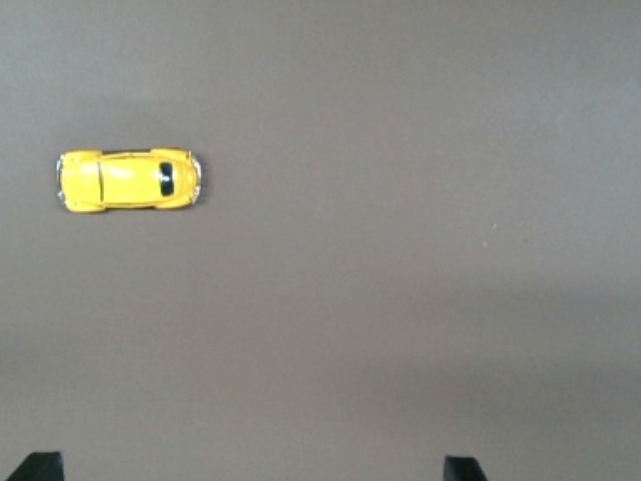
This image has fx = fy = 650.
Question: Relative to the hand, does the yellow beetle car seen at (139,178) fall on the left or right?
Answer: left

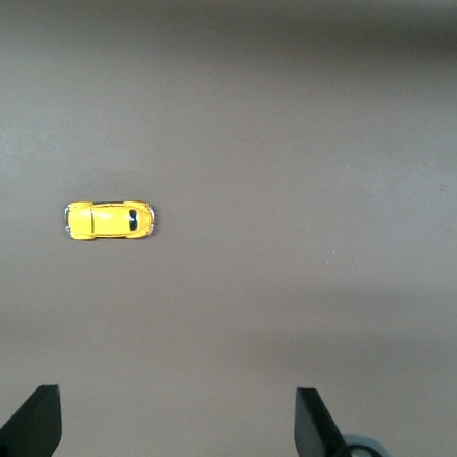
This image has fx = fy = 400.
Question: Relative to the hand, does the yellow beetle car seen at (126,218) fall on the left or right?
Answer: left

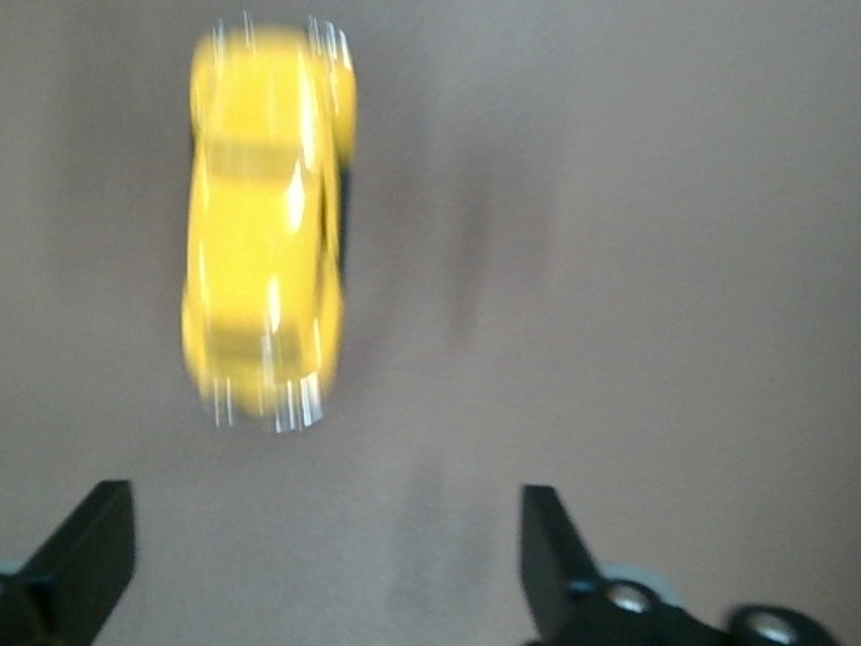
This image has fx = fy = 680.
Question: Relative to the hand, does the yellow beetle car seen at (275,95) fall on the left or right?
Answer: left

